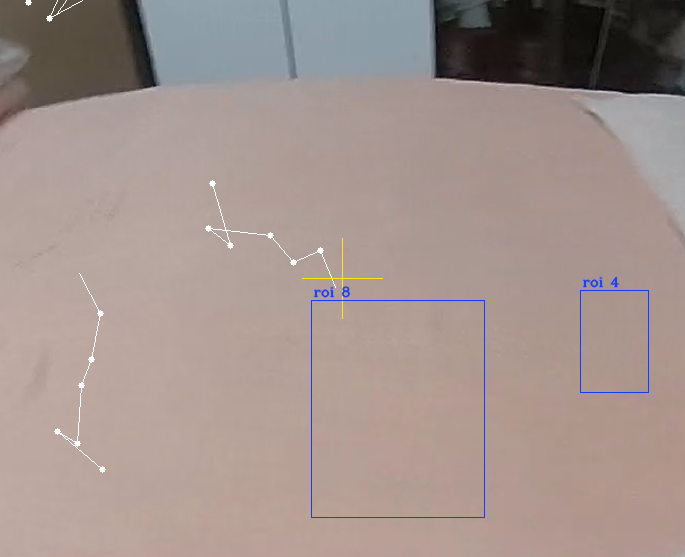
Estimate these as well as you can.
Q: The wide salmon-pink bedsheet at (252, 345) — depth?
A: Looks like 516 mm.
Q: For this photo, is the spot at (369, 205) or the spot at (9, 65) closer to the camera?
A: The spot at (369, 205), it seems.
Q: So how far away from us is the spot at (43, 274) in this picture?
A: It's roughly 625 mm from the lens.
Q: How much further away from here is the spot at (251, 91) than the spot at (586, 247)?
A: It's 401 mm deeper.
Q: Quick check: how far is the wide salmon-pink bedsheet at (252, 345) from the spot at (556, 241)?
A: It comes to 331 mm.
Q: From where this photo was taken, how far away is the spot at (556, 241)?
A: The camera is 642 mm from the spot at (556, 241).
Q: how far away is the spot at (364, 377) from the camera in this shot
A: It's 482 mm away.
